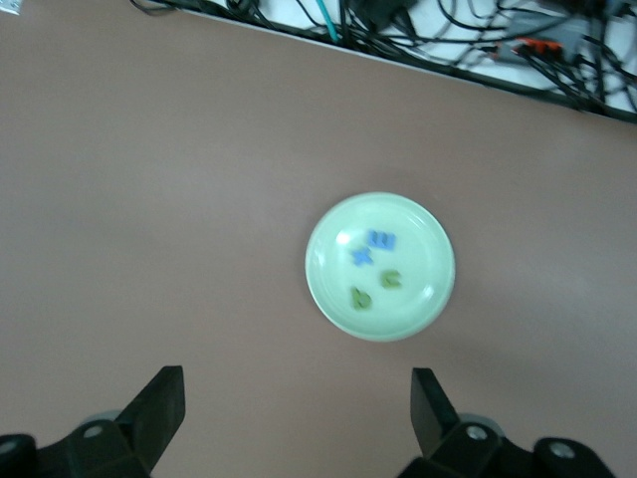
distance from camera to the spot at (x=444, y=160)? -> 21.5in.
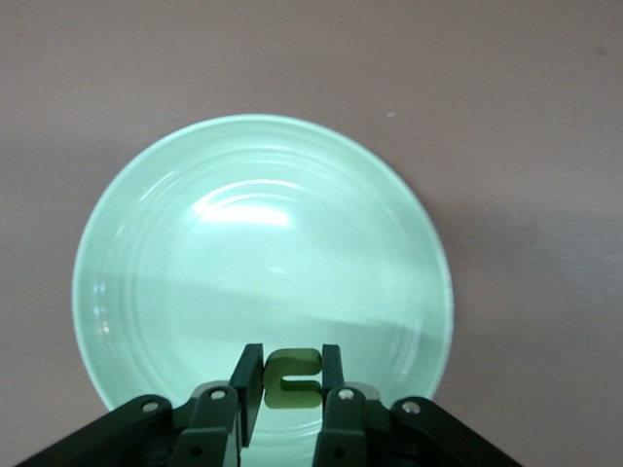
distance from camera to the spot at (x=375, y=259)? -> 8.2in.
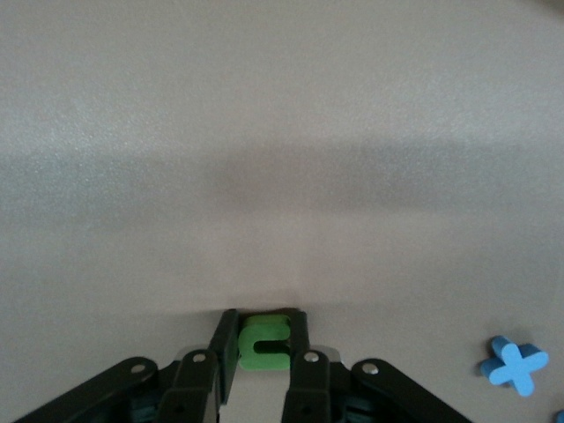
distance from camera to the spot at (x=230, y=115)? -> 5.7in.
